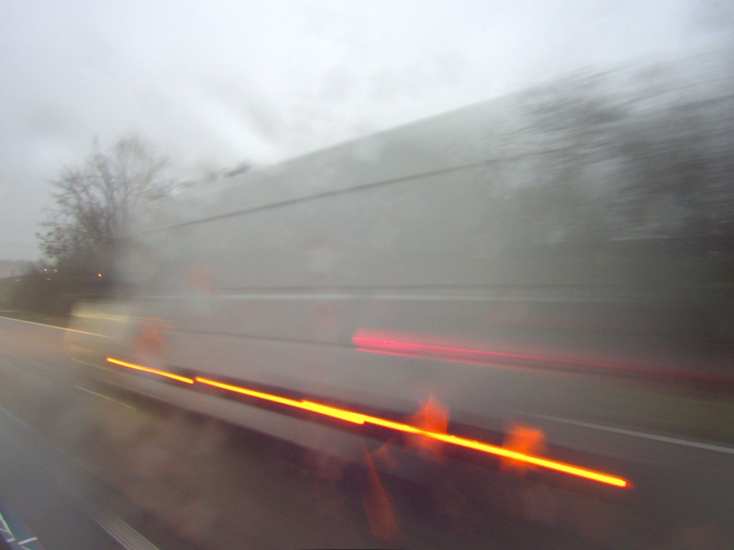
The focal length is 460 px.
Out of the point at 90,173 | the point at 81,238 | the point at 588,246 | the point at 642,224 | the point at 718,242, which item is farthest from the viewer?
the point at 90,173

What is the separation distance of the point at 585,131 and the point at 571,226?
0.43m

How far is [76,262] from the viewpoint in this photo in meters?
30.7

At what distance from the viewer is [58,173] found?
34.1m

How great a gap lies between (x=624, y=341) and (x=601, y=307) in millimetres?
155

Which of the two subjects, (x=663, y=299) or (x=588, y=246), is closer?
(x=663, y=299)

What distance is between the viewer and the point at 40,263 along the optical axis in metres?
35.9

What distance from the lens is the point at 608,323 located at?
195 centimetres

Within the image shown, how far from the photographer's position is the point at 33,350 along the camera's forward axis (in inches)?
400

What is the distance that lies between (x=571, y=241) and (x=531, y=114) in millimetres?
659

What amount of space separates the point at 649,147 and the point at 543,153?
1.40ft

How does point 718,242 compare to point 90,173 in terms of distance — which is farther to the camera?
point 90,173

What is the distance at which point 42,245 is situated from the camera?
3190cm

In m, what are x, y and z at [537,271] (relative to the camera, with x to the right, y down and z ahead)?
(0.77, -0.02, 2.10)

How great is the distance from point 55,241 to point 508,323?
122ft

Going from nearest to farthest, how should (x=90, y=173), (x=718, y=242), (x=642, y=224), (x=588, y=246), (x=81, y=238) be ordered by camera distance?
(x=718, y=242) → (x=642, y=224) → (x=588, y=246) → (x=81, y=238) → (x=90, y=173)

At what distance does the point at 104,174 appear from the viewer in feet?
115

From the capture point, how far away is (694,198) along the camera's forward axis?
180 cm

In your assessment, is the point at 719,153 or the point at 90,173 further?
the point at 90,173

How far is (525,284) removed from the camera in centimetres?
214

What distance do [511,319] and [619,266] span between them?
0.51 metres

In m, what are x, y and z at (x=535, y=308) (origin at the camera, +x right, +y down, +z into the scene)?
(0.78, 0.15, 2.15)

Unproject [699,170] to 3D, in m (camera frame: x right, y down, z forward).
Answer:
(1.28, -0.39, 1.80)
